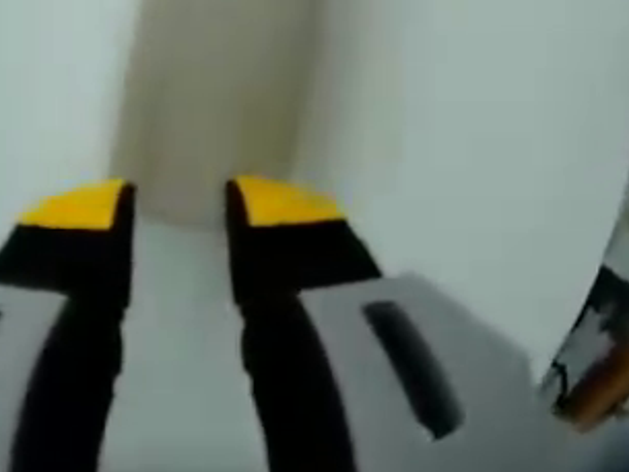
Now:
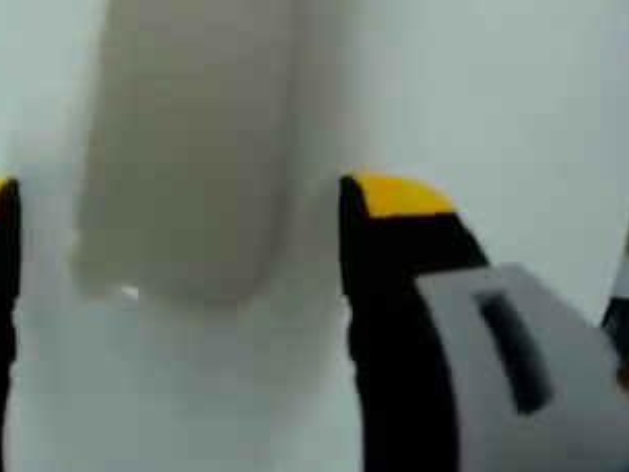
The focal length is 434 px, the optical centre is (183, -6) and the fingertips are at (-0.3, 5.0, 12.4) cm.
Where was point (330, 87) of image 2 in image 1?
[339, 74]
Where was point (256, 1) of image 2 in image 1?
out of view
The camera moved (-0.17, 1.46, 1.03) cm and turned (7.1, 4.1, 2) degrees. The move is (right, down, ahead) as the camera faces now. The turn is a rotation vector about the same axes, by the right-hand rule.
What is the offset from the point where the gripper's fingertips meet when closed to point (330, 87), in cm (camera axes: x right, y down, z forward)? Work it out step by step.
Same point in image 1: (339, 74)
Lens distortion: small
With the camera's turn undone = (339, 74) rotated by (-7.1, -4.1, -2) degrees = (312, 124)
Disparity in y = 124 - 87 = 37 px
Pixels from centre = 124 - (-6) = 130 px
Depth = (focal length * move down - pixels from centre * move ahead) / disparity = (434 * 1.46 - 130 * 1.03) / 37 = (633.64 - 133.9) / 37 = 499.74 / 37 = 13.5 cm
Right of the camera: about 4.9 cm
Down from the camera: about 3.1 cm
Offset = (right, down, depth) - fingertips = (4.9, 3.1, 13.5) - (-0.3, 5.0, 12.4) = (5.2, -1.9, 1.1) cm
Between the fingers? no
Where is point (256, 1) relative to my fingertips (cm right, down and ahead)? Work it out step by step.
Same point in image 1: out of view, so can't triangulate
Depth: about 14.1 cm
Right of the camera = (x - centre x) * depth / focal length = (256 - 183) * 14.1 / 434 = 2.4 cm
Down from the camera = (y - centre y) * depth / focal length = (1 - (-6)) * 14.1 / 434 = 0.2 cm
Offset = (right, down, depth) - fingertips = (2.4, 0.2, 14.1) - (-0.3, 5.0, 12.4) = (2.7, -4.8, 1.7) cm
Between the fingers? no
